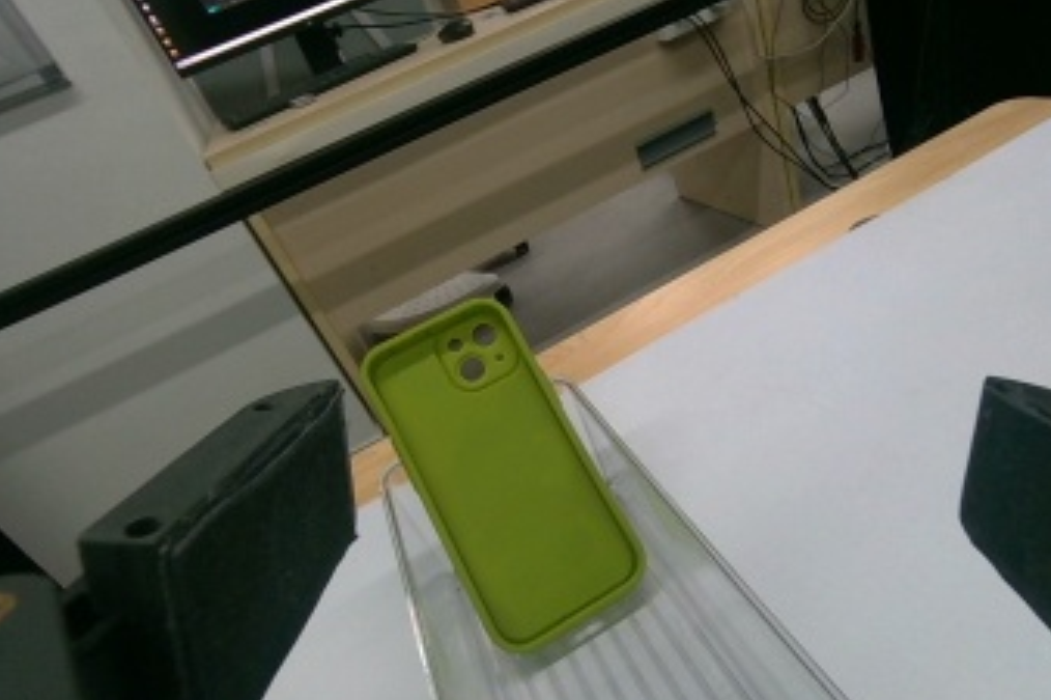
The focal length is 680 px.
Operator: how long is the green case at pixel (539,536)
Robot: ~0.154 m
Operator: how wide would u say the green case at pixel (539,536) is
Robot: ~0.074 m
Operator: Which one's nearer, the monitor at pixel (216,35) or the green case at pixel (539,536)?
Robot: the green case
